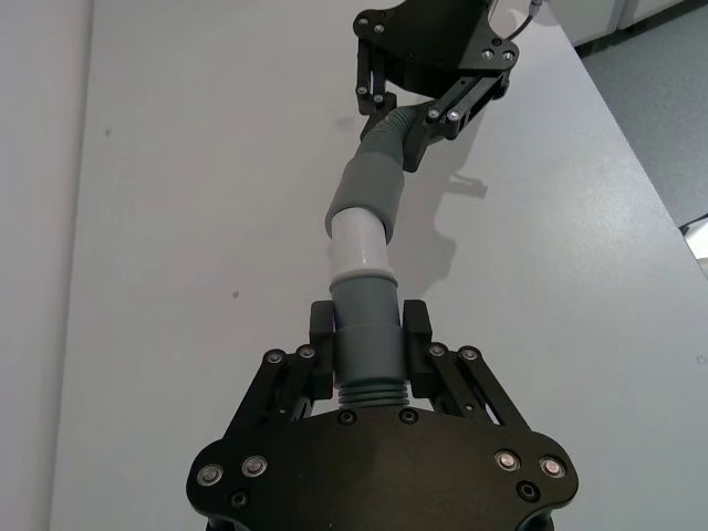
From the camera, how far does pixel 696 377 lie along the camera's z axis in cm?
24.0

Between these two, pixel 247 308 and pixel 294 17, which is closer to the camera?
pixel 247 308

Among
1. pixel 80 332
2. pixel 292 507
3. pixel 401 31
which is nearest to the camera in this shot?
pixel 292 507

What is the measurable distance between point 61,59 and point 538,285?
454 mm

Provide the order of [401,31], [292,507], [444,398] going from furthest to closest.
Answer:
[401,31], [444,398], [292,507]

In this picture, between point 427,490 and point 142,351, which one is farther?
point 142,351

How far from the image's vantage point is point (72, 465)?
0.876ft

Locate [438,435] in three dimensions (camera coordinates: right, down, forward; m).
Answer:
(0.021, 0.041, 0.107)

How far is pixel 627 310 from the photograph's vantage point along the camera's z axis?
25.9 cm

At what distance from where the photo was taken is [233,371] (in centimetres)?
28.0

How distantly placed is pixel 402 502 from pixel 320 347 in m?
0.063

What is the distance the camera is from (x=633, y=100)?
3.801 ft

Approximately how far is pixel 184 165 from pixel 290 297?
15.5 centimetres

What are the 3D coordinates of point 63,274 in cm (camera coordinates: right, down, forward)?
(-22.0, 0.6, 32.8)

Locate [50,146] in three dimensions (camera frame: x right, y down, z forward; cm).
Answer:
(-25.1, -10.0, 35.8)

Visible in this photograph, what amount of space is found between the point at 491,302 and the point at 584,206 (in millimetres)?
96

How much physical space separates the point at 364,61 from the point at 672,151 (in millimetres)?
1166

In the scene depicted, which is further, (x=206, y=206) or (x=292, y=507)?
(x=206, y=206)

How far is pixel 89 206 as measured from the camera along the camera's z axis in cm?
35.2

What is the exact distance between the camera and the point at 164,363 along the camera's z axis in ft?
0.946

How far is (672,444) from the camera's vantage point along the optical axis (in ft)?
0.749

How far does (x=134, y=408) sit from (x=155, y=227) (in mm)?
135

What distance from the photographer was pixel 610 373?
0.810 ft
